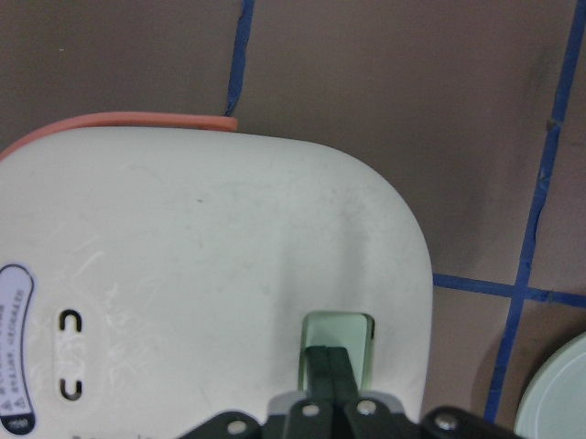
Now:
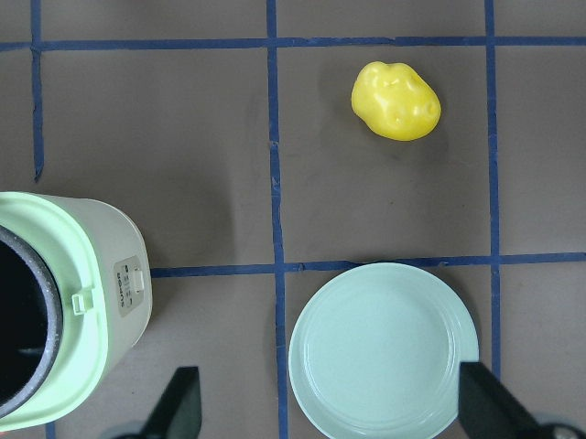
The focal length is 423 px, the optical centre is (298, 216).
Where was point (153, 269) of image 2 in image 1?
hidden
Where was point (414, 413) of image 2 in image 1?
out of view
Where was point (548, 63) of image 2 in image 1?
out of view
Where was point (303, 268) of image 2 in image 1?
[551, 299]
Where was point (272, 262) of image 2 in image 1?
[512, 282]
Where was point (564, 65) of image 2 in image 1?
out of view
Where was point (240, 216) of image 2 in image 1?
[485, 214]
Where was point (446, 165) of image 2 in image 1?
out of view
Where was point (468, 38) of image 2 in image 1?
out of view
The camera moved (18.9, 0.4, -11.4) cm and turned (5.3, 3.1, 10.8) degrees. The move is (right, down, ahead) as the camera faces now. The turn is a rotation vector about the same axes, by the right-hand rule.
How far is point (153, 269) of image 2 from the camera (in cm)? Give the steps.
Same point in image 1: hidden, so can't triangulate
Depth ≈ 44.7 cm
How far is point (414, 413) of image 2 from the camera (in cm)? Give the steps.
Same point in image 1: out of view, so can't triangulate
Depth ≈ 45.7 cm
